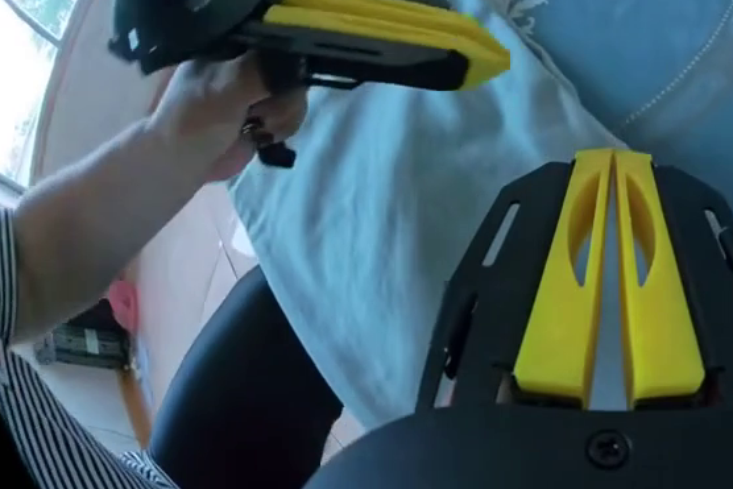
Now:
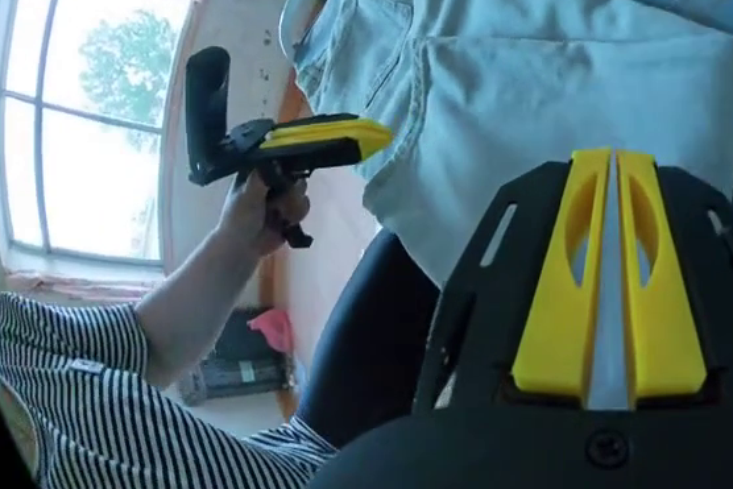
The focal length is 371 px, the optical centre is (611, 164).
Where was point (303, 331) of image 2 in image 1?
[150, 316]
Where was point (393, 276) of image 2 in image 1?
[258, 331]
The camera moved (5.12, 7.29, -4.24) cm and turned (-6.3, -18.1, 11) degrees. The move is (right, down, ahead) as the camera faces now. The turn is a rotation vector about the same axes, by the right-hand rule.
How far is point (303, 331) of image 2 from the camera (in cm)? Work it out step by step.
In image 1: (150, 316)
Lens distortion: too large to triangulate
Depth by eye ≈ 257.7 cm
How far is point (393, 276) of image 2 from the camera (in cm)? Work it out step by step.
In image 1: (258, 331)
Lens distortion: too large to triangulate
Depth by eye ≈ 51.5 cm
